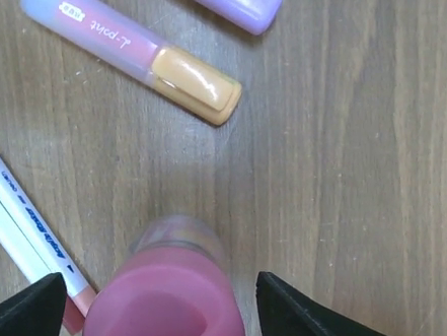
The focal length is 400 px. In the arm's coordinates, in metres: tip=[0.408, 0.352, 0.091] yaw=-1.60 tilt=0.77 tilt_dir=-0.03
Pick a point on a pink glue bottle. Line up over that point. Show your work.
Pink glue bottle: at (163, 334)
Going straight down, the gripper lands at: (158, 282)
Offset right in the picture ≈ 0.004 m
Offset up in the picture ≈ 0.001 m
Picture right, in the arm's axes = (cos(yaw), sin(yaw)) = (cos(-1.60), sin(-1.60)) = (-0.029, -1.000)
Picture up, in the arm's axes = (-sin(yaw), cos(yaw)) = (1.000, -0.029)
Move = offset right · picture right + offset up · picture up = 0.004 · (-0.029, -1.000) + 0.001 · (1.000, -0.029) = (0.001, -0.004) m
Goal = tip + move = (0.408, 0.352) + (0.001, -0.004) = (0.409, 0.348) m
Distance to move = √(0.001² + (-0.004)²) = 0.004 m
Lined up before moving (within 0.02 m)? 0.004 < 0.02, so yes
